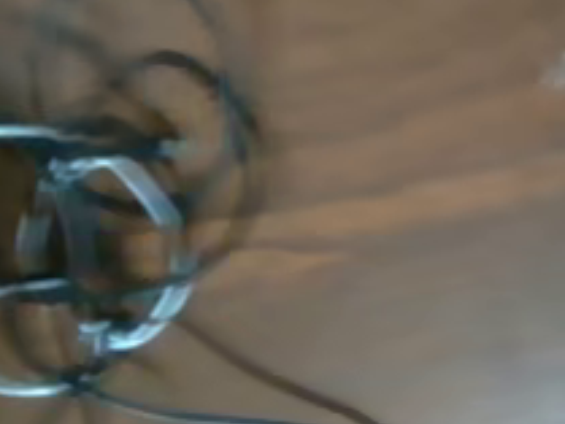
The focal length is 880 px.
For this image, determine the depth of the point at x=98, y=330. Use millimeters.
439
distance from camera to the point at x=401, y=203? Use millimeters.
349
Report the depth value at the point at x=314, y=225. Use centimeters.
37.1
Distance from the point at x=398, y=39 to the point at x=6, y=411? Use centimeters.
28.9
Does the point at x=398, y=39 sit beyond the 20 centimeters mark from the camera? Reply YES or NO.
YES
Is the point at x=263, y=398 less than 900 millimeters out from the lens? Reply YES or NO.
YES
